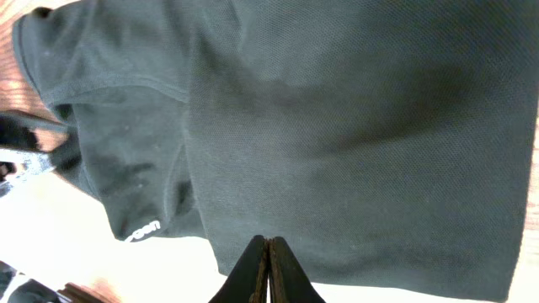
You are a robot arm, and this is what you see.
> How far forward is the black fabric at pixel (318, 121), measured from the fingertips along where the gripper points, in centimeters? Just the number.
7.0
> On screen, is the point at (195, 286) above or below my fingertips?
below
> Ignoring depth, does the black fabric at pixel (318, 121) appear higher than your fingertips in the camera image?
yes
